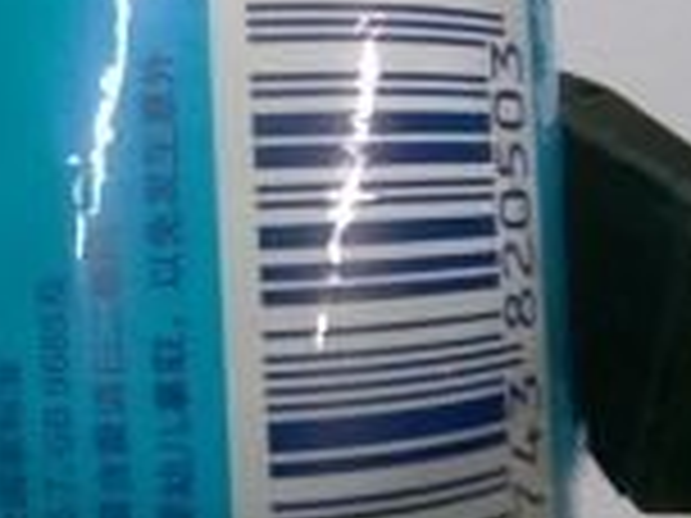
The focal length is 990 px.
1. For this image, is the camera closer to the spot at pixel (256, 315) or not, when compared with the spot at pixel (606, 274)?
yes
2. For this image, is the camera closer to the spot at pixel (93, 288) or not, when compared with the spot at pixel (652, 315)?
yes
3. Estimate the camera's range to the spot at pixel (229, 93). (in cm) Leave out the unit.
6.9
